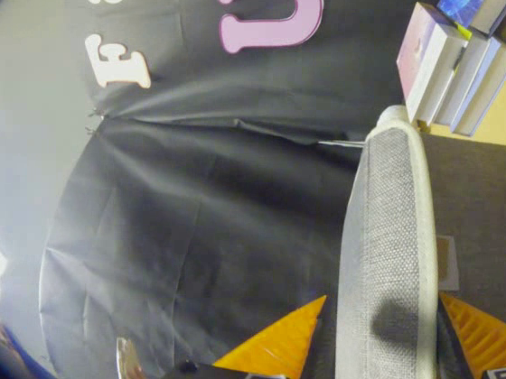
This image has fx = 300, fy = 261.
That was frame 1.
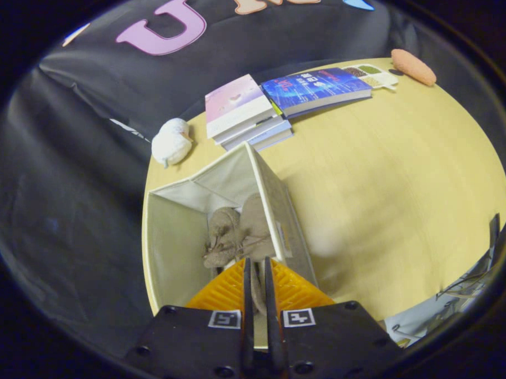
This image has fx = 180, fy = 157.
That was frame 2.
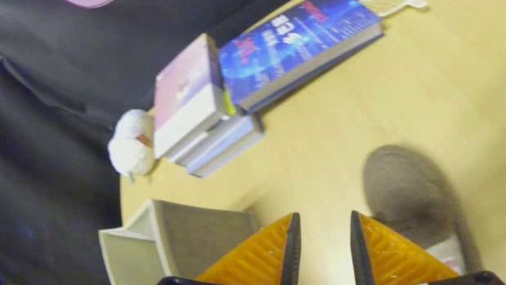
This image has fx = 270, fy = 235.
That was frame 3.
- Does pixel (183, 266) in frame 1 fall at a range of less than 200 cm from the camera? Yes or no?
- yes
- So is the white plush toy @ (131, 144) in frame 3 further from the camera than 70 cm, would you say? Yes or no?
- no
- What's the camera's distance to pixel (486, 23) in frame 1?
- about 21.8 cm
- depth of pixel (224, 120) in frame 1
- about 110.4 cm
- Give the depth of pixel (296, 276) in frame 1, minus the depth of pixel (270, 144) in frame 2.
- 34.6 cm
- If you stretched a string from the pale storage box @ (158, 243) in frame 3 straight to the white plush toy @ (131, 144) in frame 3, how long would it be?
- about 39.6 cm
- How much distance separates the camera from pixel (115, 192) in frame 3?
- about 81.9 cm
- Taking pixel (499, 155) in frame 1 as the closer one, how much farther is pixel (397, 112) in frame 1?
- about 38.2 cm
